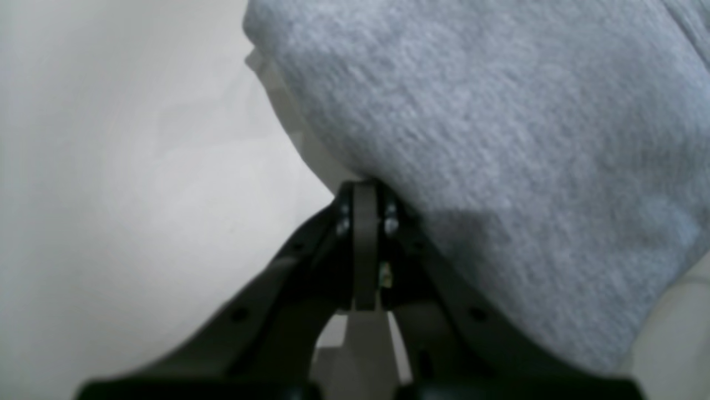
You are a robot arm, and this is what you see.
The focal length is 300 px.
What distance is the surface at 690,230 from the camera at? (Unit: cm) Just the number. 12.0
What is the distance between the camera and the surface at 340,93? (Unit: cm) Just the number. 10.3
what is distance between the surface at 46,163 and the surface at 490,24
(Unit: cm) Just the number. 18.0
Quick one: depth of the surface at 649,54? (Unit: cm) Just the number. 11.7
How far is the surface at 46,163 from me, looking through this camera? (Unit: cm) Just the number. 11.8
